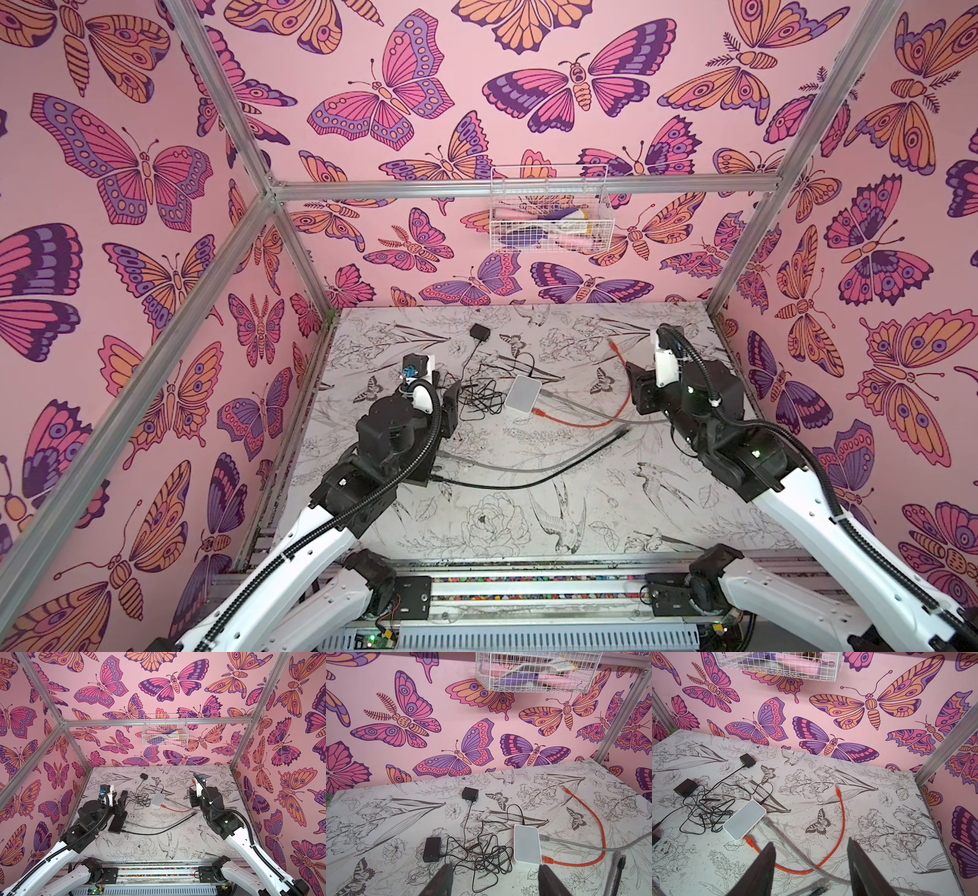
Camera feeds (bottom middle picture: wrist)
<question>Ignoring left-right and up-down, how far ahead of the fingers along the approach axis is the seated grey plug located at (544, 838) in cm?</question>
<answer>27.3 centimetres.</answer>
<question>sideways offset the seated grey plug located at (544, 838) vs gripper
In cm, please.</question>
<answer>14.9 centimetres to the right.</answer>
